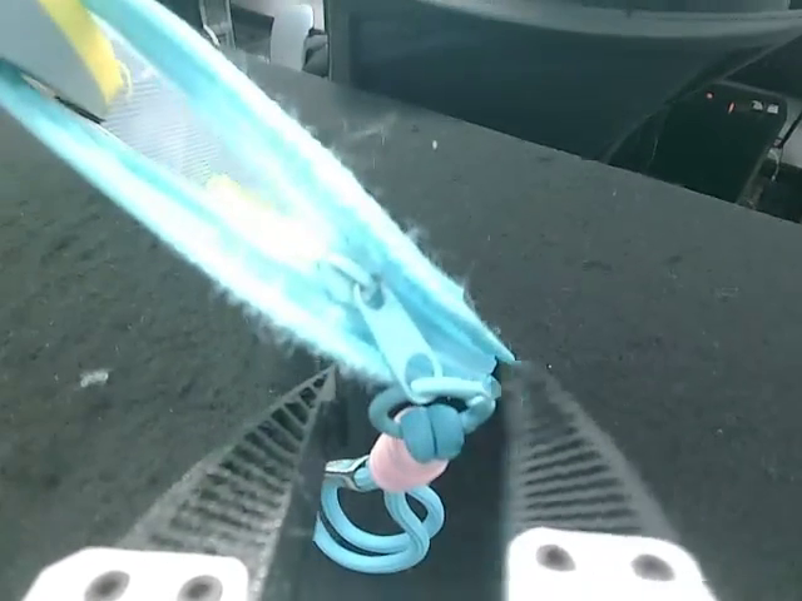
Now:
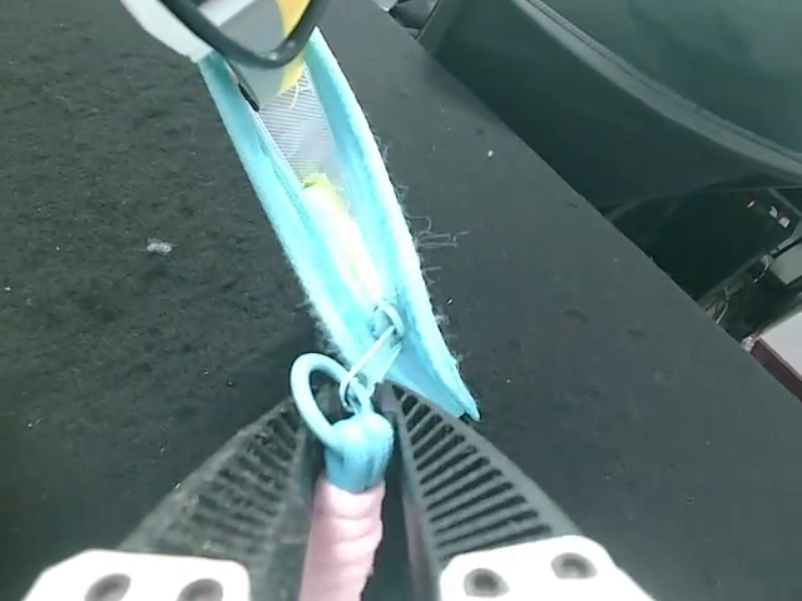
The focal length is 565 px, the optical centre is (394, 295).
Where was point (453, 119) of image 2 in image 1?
[384, 130]
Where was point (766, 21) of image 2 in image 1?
out of view
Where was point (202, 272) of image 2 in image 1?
[151, 386]
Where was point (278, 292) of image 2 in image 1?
[247, 372]
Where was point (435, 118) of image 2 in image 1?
[365, 136]
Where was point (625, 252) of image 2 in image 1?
[623, 182]
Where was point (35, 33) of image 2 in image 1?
out of view
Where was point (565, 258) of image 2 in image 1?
[560, 213]
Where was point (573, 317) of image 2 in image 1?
[595, 269]
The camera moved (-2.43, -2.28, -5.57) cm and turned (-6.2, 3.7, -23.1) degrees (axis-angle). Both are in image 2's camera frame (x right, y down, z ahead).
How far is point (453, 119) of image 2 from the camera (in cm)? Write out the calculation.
Match in image 1: (384, 130)
Lens distortion: small
Corrected for the turn = (384, 130) rotated by (6.2, -3.7, 23.1) degrees = (428, 65)
Shift in y = 65 - 119 = -54 px
Pixels from centre = 65 - 295 = -230 px
Depth = (focal length * move down - pixels from centre * move ahead) / shift = (565 * (-2.28) - (-230) * (-5.57)) / (-54) = (-1288.2 - 1281.1) / (-54) = -2569.3 / (-54) = 47.6 cm
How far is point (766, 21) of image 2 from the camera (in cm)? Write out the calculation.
Match in image 1: out of view, so can't triangulate
Depth: about 48.6 cm
